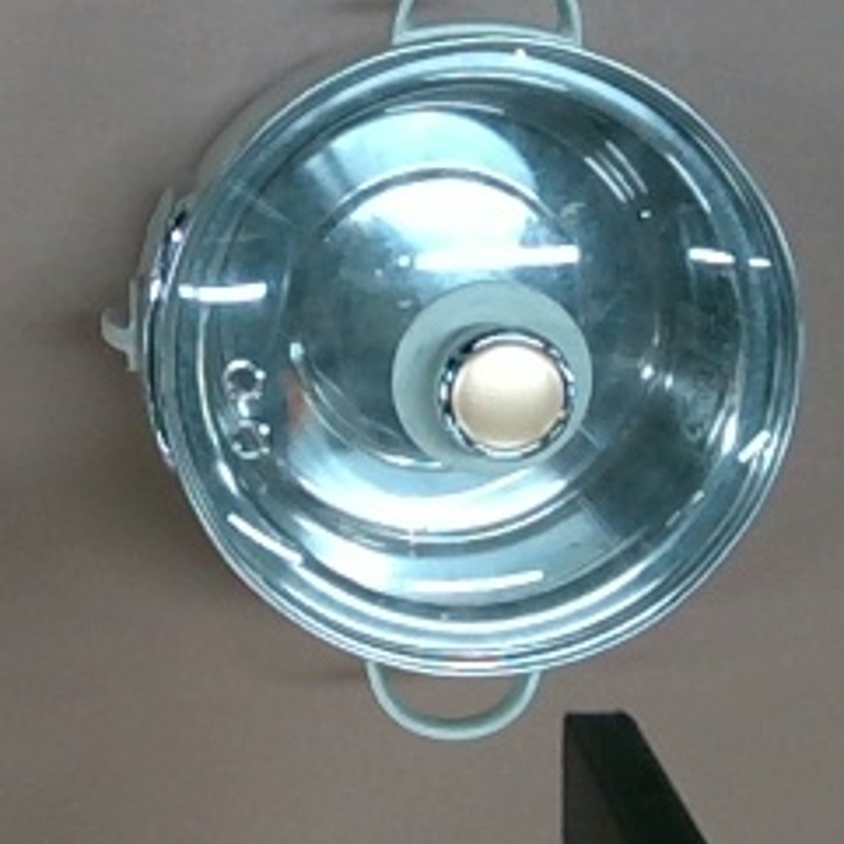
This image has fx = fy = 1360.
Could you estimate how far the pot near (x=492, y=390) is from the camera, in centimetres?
Approximately 44.8 cm

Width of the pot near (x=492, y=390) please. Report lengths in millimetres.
Approximately 241 mm

